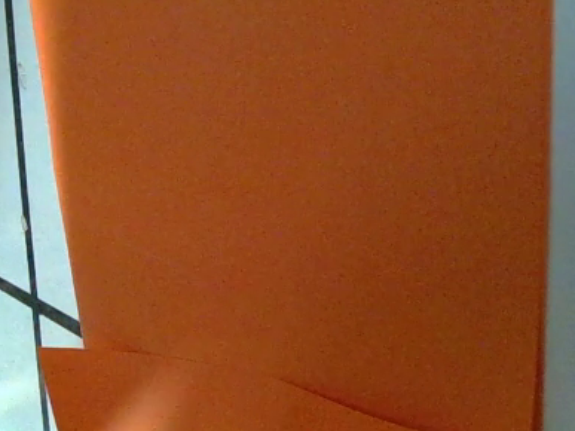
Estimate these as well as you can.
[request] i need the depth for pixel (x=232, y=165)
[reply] about 3.5 inches
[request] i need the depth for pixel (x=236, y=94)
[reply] about 3.4 inches
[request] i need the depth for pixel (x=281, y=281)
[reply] about 3.4 inches
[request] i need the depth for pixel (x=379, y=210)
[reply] about 2.9 inches
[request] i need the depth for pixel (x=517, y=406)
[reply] about 2.5 inches
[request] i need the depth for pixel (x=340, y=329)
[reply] about 3.1 inches
